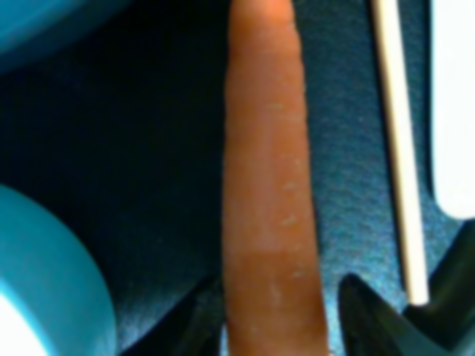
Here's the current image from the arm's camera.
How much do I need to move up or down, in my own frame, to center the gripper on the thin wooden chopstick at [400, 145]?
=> 1.4 inches up.
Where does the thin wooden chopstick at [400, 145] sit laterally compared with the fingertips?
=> 1.5 inches to the right.
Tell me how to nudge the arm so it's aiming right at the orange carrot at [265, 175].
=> 0.1 inches to the left, 1.5 inches up.
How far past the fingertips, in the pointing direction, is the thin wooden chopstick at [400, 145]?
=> 1.0 inches.
